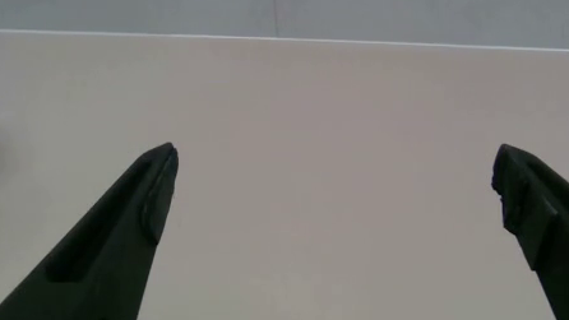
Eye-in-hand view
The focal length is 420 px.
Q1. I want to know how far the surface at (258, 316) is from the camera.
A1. 30.2 cm

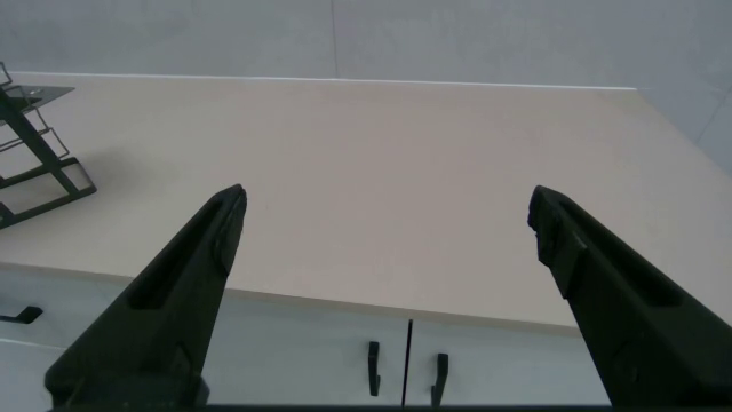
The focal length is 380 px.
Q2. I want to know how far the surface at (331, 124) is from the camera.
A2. 61.1 cm

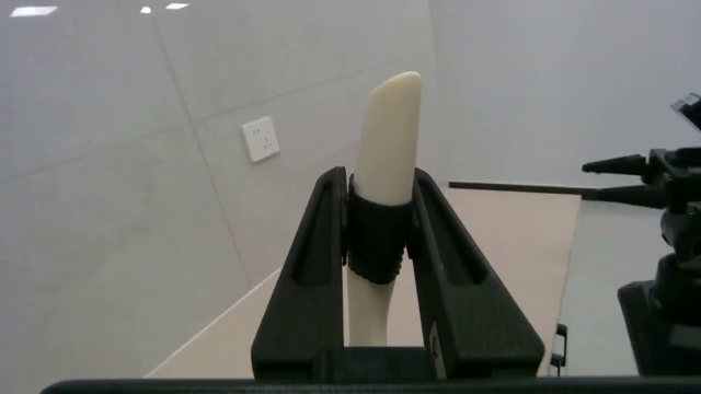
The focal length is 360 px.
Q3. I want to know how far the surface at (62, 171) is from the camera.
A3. 45.6 cm

